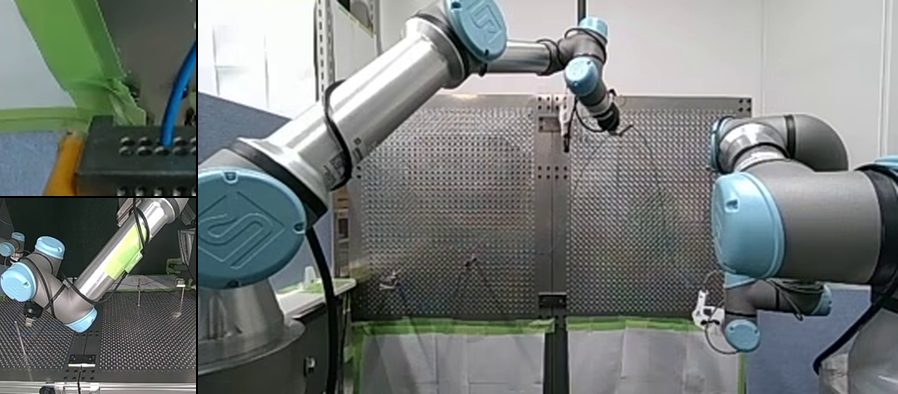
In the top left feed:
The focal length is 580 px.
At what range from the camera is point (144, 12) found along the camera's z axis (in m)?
0.293

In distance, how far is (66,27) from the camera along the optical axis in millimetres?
315

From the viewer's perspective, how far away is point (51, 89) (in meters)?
0.363

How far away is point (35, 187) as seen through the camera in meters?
0.451

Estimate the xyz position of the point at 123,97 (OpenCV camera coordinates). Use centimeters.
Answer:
(1.5, -0.1, 34.1)

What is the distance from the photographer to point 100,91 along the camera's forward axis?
0.350 meters

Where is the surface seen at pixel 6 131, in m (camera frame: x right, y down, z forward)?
(-0.062, 0.023, 0.411)

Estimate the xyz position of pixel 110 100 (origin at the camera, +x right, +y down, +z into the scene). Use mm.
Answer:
(8, 2, 352)

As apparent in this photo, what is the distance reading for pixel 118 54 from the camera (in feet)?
1.054

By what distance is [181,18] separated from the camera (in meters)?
0.291

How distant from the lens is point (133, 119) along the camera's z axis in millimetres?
358

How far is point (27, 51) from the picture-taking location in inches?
13.33
